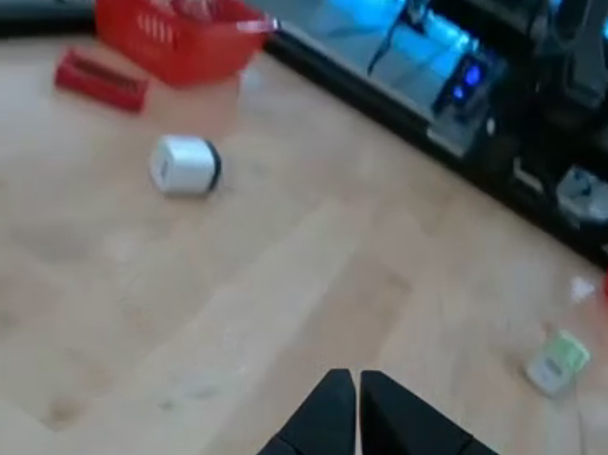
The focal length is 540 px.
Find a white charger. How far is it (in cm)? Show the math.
Location: (185, 161)
Opposite edges: (150, 165), (220, 165)
Apparent size = 220 - 150 = 70 px
Physical size ≈ 4.3 cm
Depth = focal length · physical size / apparent size = 540 · 4.3 / 70 = 33.2 cm
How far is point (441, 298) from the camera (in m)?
0.39
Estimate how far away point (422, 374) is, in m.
0.32
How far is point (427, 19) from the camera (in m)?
1.03
